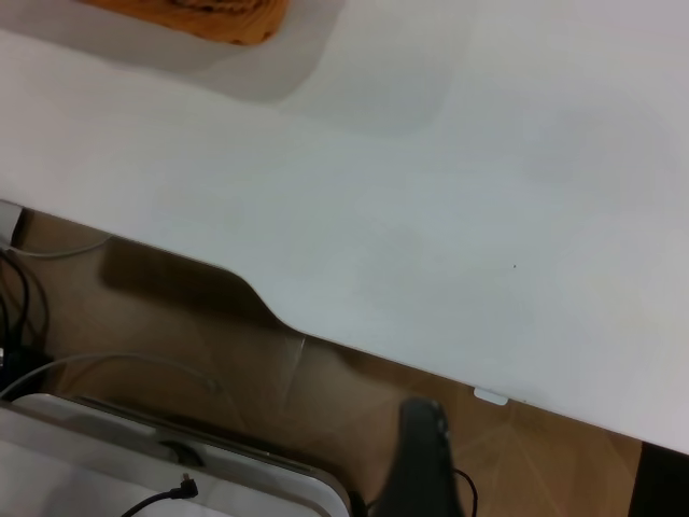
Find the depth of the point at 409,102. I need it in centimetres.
48.7 cm.

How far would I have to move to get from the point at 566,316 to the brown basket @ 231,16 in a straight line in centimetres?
My estimate is 31.1 cm.

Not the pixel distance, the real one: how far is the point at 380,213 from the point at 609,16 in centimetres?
It comes to 22.3 cm.

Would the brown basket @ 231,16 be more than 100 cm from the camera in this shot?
no

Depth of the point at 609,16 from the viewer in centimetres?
I'd say 48.7 cm.

